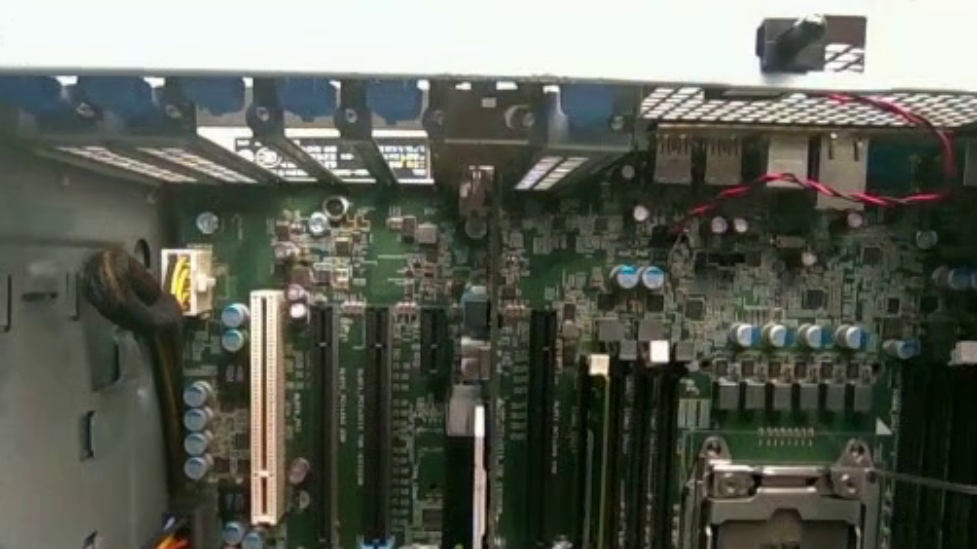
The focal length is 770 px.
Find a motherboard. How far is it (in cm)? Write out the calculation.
Position in the image: (625, 378)
Endpoints: (219, 498), (898, 435)
Size in the image = √((898 − 219)² + (498 − 435)²) = 682 px
Physical size ≈ 26.2 cm
Distance = focal length × physical size / size in the image = 770 × 26.2 / 682 = 29.6 cm
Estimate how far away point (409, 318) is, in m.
0.289
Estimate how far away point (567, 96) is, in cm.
16.6
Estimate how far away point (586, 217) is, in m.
0.286
